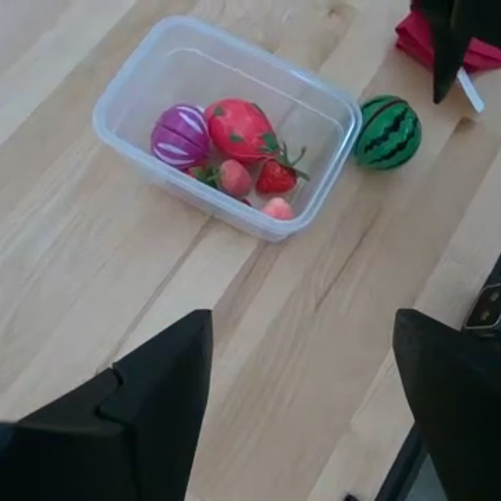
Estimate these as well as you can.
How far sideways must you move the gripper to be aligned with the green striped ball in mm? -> right: 87
